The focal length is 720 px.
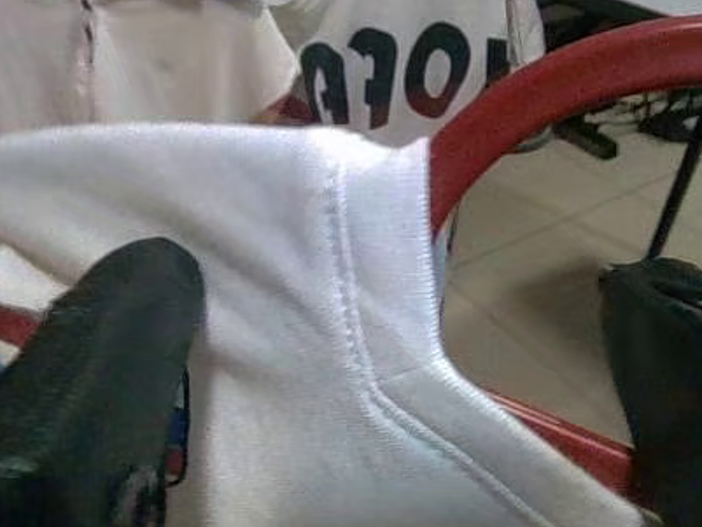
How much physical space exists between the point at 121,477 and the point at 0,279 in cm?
7.4

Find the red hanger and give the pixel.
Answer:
(596, 72)

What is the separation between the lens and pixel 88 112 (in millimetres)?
567

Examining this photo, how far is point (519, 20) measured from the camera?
624 mm

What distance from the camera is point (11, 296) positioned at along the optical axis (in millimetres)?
129

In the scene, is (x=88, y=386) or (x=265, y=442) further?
(x=265, y=442)

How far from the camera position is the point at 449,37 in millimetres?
644

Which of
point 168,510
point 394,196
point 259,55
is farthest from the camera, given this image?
point 259,55

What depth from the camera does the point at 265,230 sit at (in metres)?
0.096

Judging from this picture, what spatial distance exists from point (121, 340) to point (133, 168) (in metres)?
0.039

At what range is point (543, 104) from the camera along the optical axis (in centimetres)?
8.9

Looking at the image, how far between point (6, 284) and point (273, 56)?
1.384 ft

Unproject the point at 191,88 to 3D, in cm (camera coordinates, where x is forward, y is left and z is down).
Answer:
(54.9, 12.6, -13.7)

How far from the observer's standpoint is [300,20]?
64.0cm

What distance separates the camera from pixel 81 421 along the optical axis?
6.4 centimetres

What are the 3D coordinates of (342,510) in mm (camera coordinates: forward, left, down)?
(103, 1, 35)

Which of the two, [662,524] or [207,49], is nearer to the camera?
[662,524]
